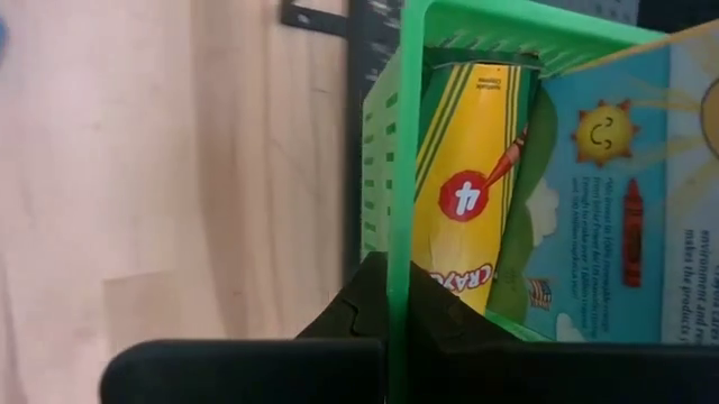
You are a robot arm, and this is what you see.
Is point (151, 292) more than 40 centimetres from where the picture was taken? No.
the camera and point (355, 131) less than 20 centimetres apart? No.
How much further away from here is point (244, 147) than point (473, 373)? Use cm. 22.6 centimetres.
am i right that point (201, 40) is further from camera than point (354, 107) No.
Depth estimate for point (149, 239), please. Use cm. 24.9 centimetres.
